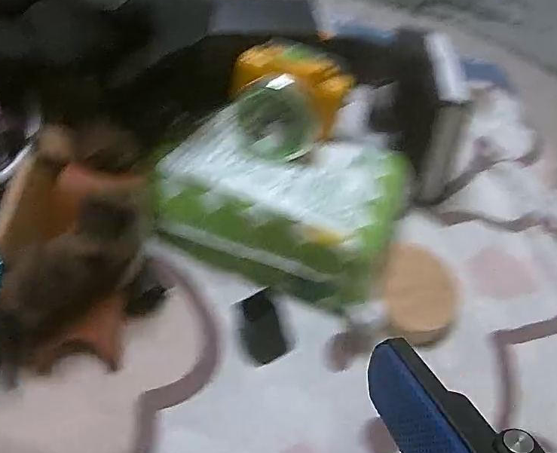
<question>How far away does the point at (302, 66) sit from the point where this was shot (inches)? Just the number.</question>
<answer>10.8</answer>
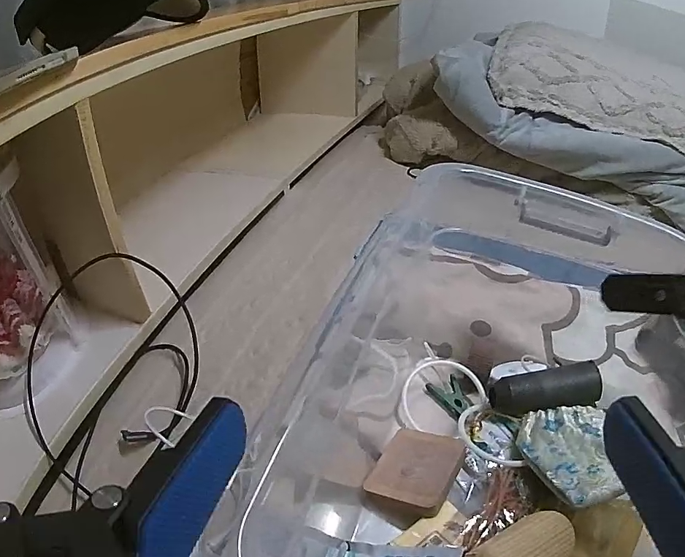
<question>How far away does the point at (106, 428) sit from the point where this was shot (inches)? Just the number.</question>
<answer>15.5</answer>
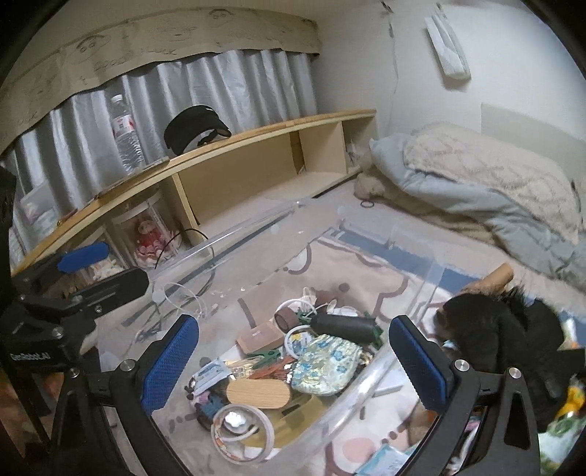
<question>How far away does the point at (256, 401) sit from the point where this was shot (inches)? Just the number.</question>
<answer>10.2</answer>
